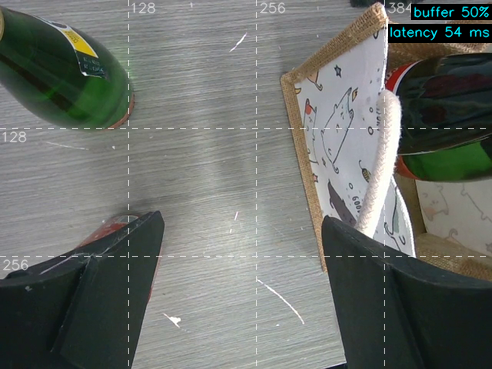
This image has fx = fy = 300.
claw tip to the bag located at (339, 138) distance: 12.0 cm
